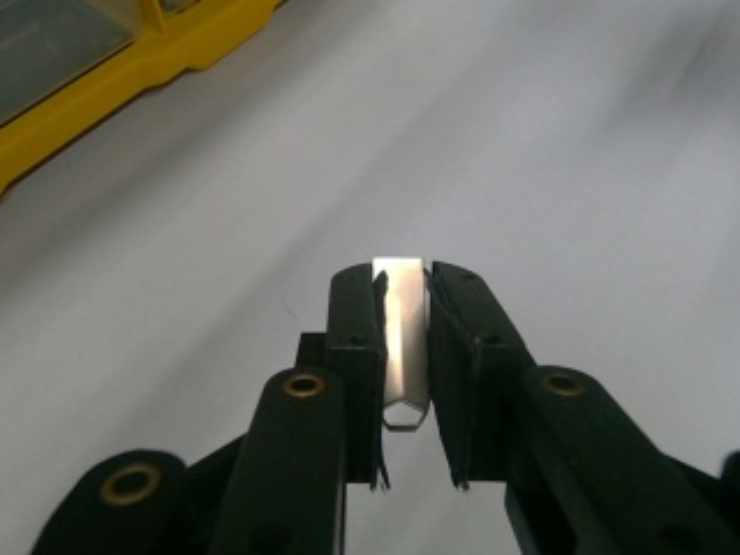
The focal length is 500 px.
which is deeper the spot at (112,35) or the small flat metal strip at (403,336)
Answer in a sentence.
=> The more distant is the spot at (112,35).
please estimate depth for the spot at (24,31)
Tell me briefly.
=> Looks like 0.187 metres.
Distance from camera to the spot at (607,52): does it exceed 0.62 metres?
=> No
The spot at (160,350) further away than the spot at (498,345)?
=> Yes
Is the spot at (19,447) more distant from the camera than 0.07 metres?
=> Yes
Need depth of the spot at (613,299) from the camera. Tell me briefly.
=> Roughly 0.213 metres.
